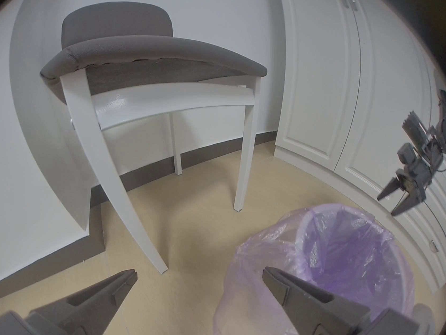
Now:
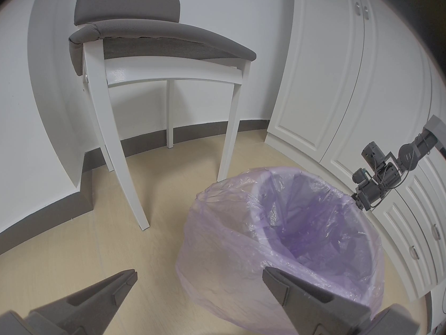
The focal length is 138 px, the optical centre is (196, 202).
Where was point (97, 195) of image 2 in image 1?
[108, 233]
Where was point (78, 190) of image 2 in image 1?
[87, 233]
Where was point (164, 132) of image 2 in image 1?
[171, 158]
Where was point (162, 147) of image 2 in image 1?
[170, 175]
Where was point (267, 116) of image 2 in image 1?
[273, 128]
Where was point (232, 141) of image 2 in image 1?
[247, 167]
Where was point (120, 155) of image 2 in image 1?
[129, 209]
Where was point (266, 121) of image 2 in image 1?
[273, 133]
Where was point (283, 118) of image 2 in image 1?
[291, 129]
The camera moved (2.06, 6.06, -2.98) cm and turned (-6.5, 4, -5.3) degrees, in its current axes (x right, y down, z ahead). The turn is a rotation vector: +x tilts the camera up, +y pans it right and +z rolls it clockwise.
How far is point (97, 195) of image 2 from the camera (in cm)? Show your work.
In image 1: (108, 233)
Lens distortion: too large to triangulate
Depth by eye ≈ 45.7 cm
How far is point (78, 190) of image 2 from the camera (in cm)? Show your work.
In image 1: (87, 233)
Lens distortion: too large to triangulate
Depth by eye ≈ 34.0 cm
